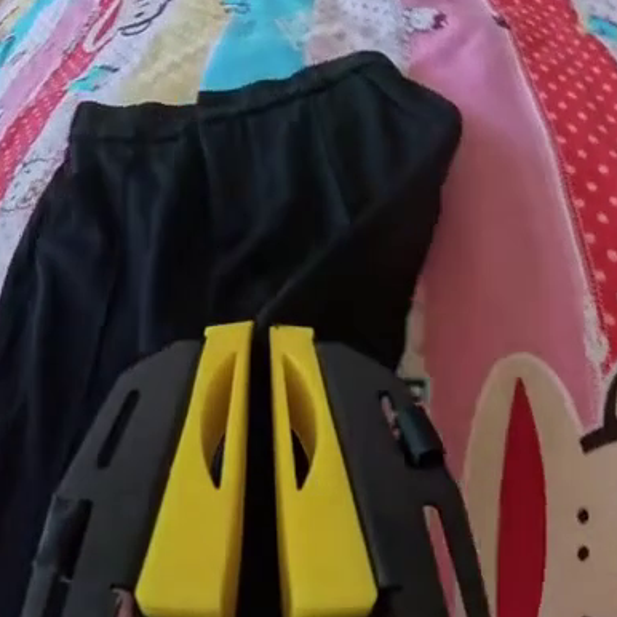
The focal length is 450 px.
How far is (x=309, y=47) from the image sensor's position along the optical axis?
45.8cm

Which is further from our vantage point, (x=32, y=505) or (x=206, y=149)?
(x=206, y=149)

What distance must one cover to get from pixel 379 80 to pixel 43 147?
411 mm

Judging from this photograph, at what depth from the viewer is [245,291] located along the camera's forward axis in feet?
0.994

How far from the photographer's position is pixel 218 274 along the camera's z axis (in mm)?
311

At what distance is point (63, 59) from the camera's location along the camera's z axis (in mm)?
631

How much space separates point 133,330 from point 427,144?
0.257 meters

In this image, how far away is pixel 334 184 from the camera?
32.6 centimetres

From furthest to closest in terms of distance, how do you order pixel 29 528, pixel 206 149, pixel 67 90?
pixel 67 90 > pixel 206 149 > pixel 29 528

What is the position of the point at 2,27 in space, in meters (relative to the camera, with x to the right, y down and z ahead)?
(-0.770, -0.761, 0.882)

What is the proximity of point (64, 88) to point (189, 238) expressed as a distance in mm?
450

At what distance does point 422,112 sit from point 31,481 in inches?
16.18

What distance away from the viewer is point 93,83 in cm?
54.3

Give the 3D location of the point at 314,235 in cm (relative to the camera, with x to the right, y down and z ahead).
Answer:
(0.4, -5.1, 31.3)

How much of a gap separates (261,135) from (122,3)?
2.015ft

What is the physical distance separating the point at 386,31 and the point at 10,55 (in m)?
0.804

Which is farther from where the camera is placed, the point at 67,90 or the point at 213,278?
the point at 67,90

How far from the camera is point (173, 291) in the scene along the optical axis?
30.6 centimetres

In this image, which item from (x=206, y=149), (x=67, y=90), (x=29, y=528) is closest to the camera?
(x=29, y=528)

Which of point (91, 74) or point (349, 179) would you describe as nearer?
point (349, 179)

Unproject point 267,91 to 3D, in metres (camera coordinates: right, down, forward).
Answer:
(-0.033, -0.196, 0.383)

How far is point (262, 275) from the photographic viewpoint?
0.309 meters

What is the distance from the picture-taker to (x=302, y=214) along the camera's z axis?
32.0cm
